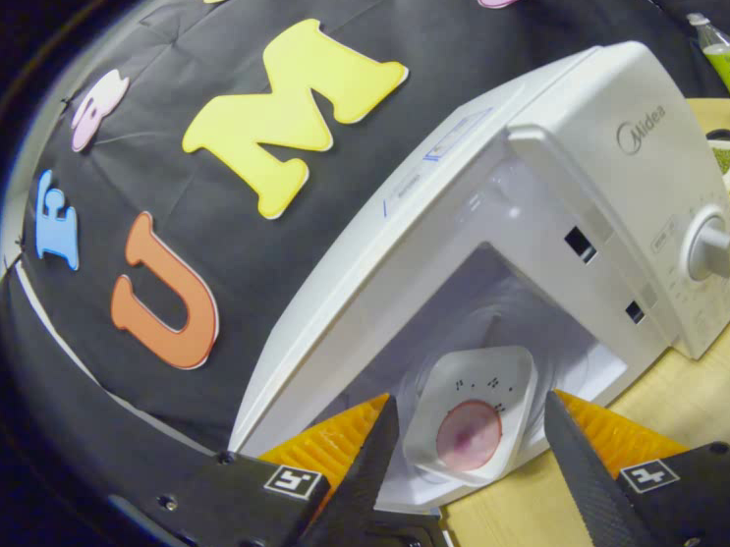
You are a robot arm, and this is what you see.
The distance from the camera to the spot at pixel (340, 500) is 3 in.
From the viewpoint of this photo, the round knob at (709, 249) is 3 in away.
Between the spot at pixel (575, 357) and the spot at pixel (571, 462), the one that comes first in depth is the spot at pixel (571, 462).
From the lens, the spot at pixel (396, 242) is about 5 in away.
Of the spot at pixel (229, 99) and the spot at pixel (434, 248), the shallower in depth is the spot at pixel (434, 248).
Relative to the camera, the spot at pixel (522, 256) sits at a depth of 5 in.
